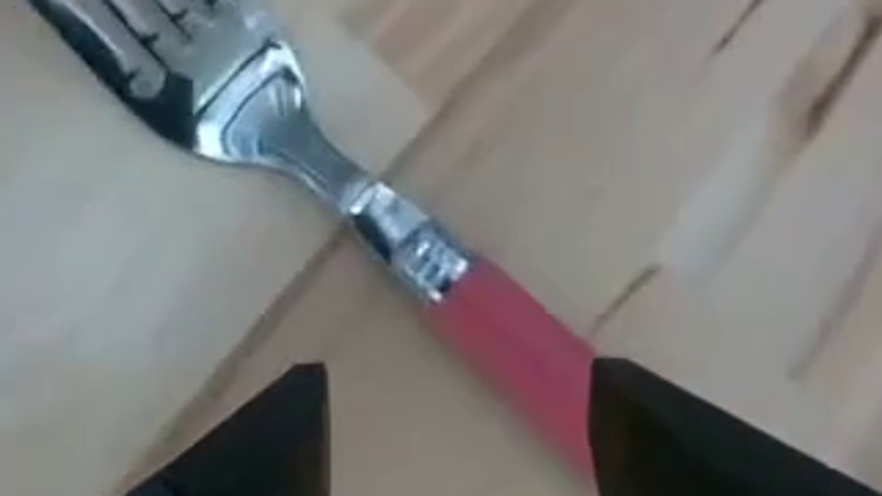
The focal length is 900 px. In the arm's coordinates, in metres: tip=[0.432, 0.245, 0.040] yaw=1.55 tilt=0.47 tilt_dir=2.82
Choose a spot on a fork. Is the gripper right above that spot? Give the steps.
Fork: at (183, 42)
Where the gripper would land: (412, 388)
Offset right in the image ≈ -0.036 m
Offset up in the image ≈ 0.053 m
Image right, in the arm's axes = (cos(yaw), sin(yaw)) = (cos(1.55), sin(1.55)) = (0.021, 1.000)
Image up, in the arm's axes = (-sin(yaw), cos(yaw)) = (-1.000, 0.021)
Move = offset right × image right + offset up × image up = -0.036 × (0.021, 1.000) + 0.053 × (-1.000, 0.021) = (-0.054, -0.035) m
Goal = tip + move = (0.432, 0.245) + (-0.054, -0.035) = (0.378, 0.210) m
Length of the move = √((-0.054)² + (-0.035)²) = 0.064 m
Lined up (within 0.02 m)? 0.064 ≥ 0.02, so no
